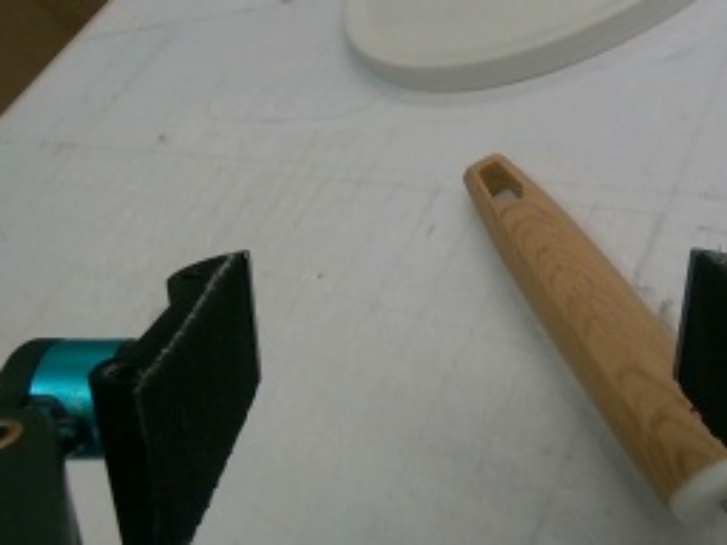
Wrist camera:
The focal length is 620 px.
Would a ruler show the handle located at (609, 336) as wider than 2.1in? (yes/no)
=> no
What depth would a depth sensor at the camera report for the handle located at (609, 336)? Roughly is fine.
=> 6in
